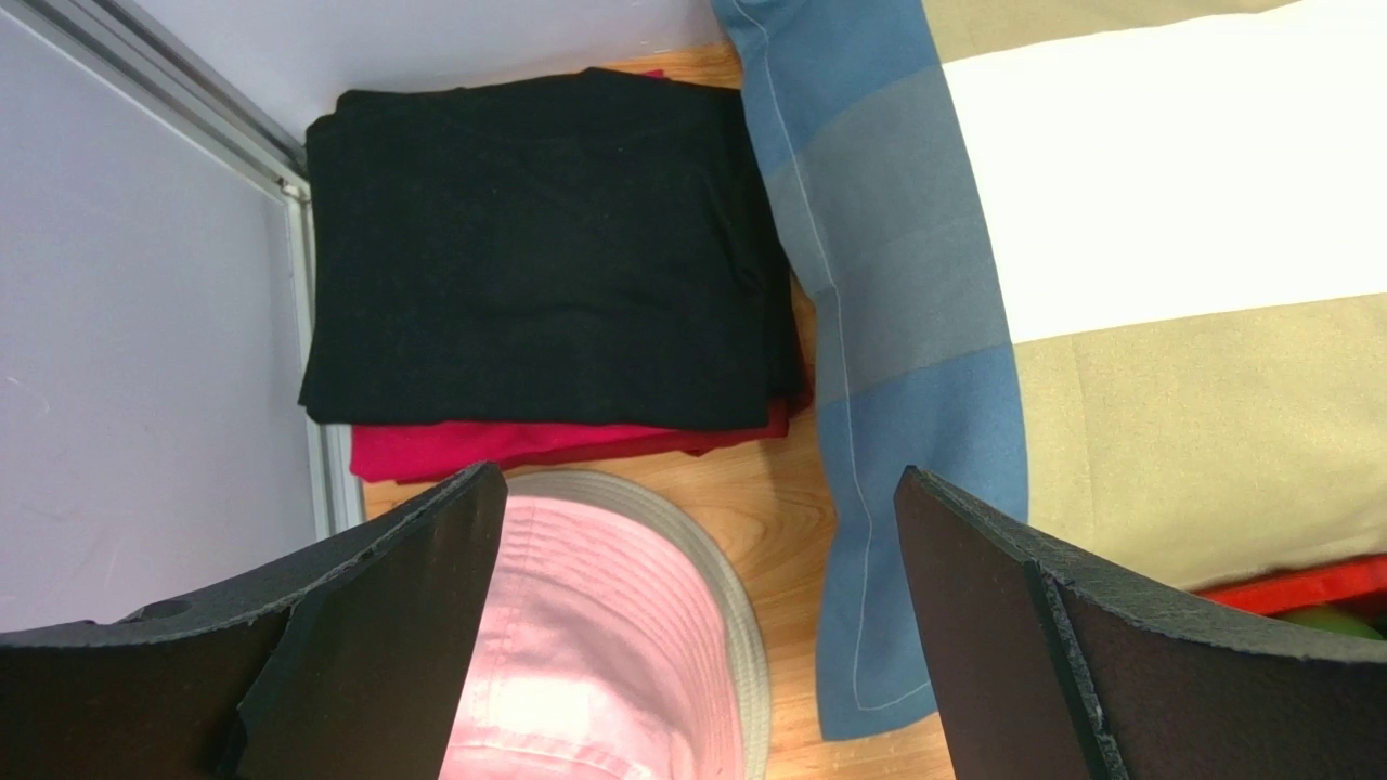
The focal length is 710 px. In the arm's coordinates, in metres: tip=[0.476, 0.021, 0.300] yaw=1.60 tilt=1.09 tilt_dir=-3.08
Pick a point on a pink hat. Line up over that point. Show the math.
Pink hat: pixel (619, 680)
Spot straight below the gripper: (732, 526)
Offset right in the picture ~ -0.043 m
Offset up in the picture ~ -0.067 m
Picture right, in the arm's axes = (cos(yaw), sin(yaw)) = (cos(1.60), sin(1.60)) = (-0.029, 1.000)
Picture up, in the arm's axes = (-sin(yaw), cos(yaw)) = (-1.000, -0.029)
Move = offset right * picture right + offset up * picture up = -0.043 * (-0.029, 1.000) + (-0.067) * (-1.000, -0.029) = (0.068, -0.041) m
Target = tip + move = (0.476, 0.021) + (0.068, -0.041) = (0.544, -0.020) m
Length of the move = sqrt(0.068**2 + (-0.041)**2) = 0.079 m
Lined up before moving (within 0.02 m)? 0.079 >= 0.02, so no
